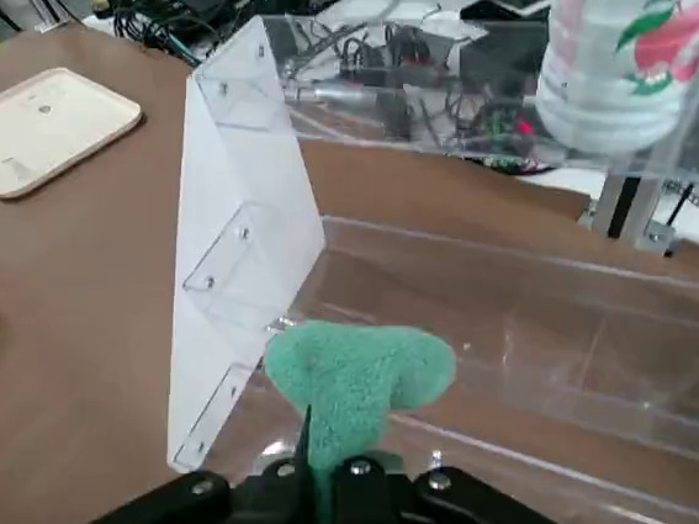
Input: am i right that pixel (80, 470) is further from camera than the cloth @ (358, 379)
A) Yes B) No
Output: A) Yes
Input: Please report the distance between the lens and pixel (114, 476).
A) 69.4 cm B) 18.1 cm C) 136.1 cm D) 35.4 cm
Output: D) 35.4 cm
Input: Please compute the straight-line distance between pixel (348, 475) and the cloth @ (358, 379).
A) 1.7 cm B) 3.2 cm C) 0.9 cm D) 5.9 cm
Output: B) 3.2 cm
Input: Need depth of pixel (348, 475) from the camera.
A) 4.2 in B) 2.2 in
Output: A) 4.2 in
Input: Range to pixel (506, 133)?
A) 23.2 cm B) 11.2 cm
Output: A) 23.2 cm
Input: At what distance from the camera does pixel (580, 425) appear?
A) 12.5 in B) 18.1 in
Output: A) 12.5 in
